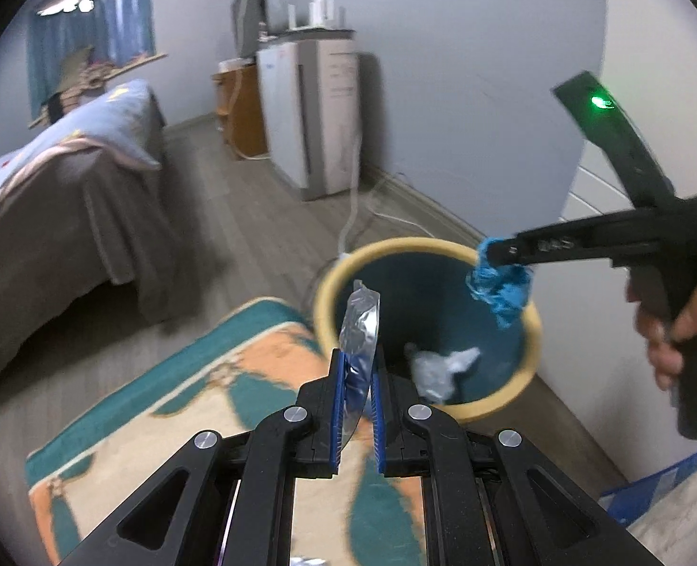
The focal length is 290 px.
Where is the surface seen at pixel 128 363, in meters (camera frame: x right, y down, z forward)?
(-0.542, 0.195, 0.546)

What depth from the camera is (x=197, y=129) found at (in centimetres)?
218.8

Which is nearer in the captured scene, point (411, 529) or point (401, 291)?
point (411, 529)

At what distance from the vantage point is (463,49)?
0.485 meters

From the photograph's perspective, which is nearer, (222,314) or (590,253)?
(590,253)

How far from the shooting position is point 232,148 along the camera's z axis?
152.7 cm

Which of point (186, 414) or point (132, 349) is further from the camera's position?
point (132, 349)

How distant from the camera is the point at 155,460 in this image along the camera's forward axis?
0.214m

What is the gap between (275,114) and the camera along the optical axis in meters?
0.918

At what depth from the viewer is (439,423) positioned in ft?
0.229

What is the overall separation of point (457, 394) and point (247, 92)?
147.8cm

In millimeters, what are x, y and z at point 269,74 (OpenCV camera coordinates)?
(-289, -740, 822)

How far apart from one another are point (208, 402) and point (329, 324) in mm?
156

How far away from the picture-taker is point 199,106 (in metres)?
2.302

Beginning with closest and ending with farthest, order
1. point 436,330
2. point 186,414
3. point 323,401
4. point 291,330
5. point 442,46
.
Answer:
point 323,401
point 186,414
point 291,330
point 436,330
point 442,46

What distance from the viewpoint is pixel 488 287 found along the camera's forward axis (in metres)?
0.220

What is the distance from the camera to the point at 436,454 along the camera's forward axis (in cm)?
5.8

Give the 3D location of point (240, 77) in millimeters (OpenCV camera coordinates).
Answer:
(-523, -978, 1072)

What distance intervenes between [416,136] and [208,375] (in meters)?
0.816

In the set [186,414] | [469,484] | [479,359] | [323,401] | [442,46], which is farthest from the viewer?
[442,46]

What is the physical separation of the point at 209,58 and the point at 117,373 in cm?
294.8

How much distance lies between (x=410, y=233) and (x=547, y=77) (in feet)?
1.924

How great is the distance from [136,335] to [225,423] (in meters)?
0.557
